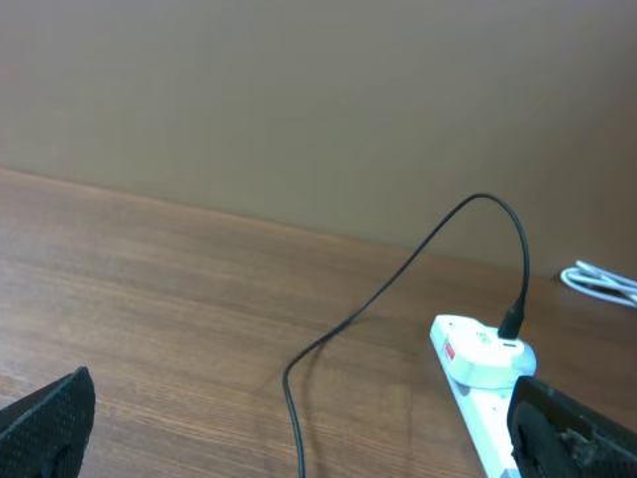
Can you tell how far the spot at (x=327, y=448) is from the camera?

Approximately 30 centimetres.

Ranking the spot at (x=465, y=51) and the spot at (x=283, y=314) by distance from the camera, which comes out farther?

The spot at (x=465, y=51).

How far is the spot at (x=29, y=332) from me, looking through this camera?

Approximately 35 centimetres.

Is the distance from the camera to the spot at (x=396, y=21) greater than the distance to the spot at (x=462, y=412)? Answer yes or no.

Yes.

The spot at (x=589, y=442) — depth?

Approximately 7 centimetres.

